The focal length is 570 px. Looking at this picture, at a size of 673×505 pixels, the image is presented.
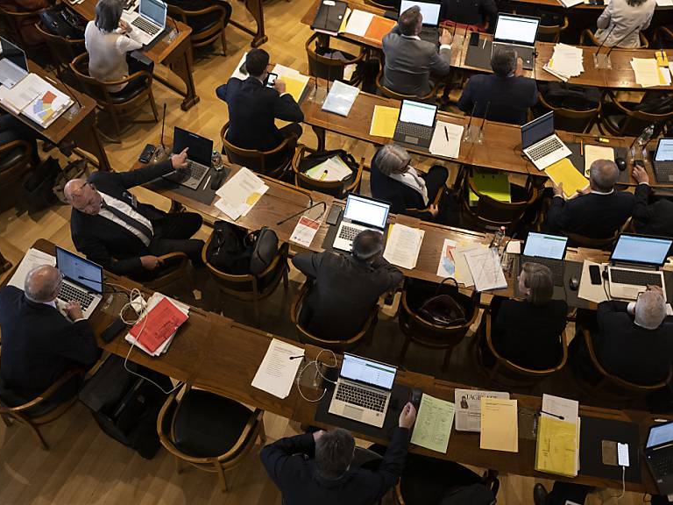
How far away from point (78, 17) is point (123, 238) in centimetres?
332

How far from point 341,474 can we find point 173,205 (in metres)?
3.01

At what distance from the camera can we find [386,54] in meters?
5.68

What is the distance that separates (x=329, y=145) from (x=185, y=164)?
2.09m

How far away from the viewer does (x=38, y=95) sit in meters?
5.29

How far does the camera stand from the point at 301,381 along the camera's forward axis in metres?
3.78

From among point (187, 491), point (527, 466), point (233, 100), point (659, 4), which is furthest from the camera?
point (659, 4)

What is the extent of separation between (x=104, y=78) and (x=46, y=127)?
982 mm

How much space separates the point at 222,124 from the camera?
6.43 metres

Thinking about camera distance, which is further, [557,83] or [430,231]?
[557,83]

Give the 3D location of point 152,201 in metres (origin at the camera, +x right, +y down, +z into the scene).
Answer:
(-1.84, -0.51, 5.72)

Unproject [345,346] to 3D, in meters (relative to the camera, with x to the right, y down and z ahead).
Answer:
(0.07, 0.69, 4.16)

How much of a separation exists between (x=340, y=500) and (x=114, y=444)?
2093 mm

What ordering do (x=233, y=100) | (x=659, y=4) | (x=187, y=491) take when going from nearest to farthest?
(x=187, y=491)
(x=233, y=100)
(x=659, y=4)

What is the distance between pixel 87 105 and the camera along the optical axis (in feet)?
17.5

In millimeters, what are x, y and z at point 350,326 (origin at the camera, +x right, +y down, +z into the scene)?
(99, 532, 4077)

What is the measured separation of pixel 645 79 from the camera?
18.5 ft

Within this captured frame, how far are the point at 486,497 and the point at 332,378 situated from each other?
1.19 m

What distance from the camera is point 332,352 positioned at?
155 inches

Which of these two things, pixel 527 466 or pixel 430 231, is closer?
pixel 527 466

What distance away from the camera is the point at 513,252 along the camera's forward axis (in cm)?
441

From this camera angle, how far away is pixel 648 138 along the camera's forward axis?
5.04 metres
